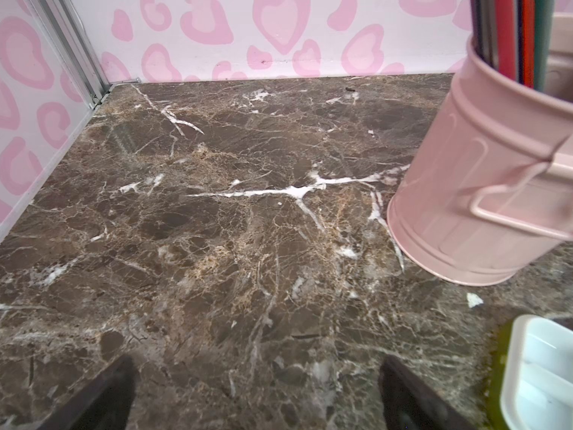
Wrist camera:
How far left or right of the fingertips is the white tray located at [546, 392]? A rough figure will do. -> Approximately 14 centimetres right.
